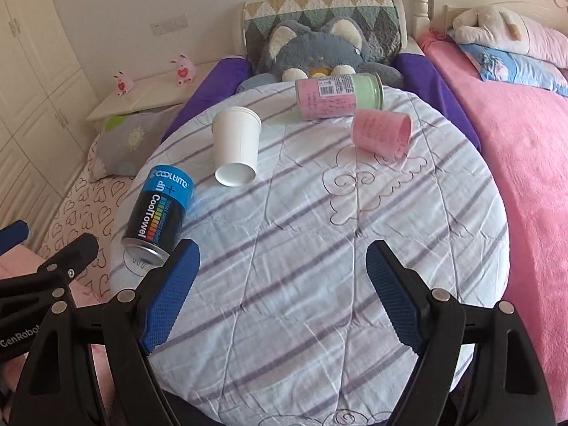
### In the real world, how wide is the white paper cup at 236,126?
58 mm or so.

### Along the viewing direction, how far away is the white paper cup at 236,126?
334 mm.

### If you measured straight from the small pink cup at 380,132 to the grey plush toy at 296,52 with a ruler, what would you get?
It's about 717 mm.

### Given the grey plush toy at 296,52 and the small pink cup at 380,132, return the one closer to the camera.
The small pink cup is closest.

